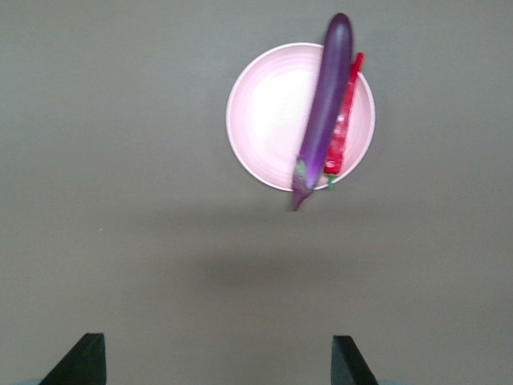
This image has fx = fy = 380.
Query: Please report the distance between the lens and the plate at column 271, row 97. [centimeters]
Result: It's roughly 53.0cm from the lens.
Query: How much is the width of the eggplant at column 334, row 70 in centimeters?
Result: Maybe 3.5cm.
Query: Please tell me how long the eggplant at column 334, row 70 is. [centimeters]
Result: Roughly 23.2cm at its longest.
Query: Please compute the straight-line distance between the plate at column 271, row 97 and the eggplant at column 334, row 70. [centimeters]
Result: Approximately 9.4cm.
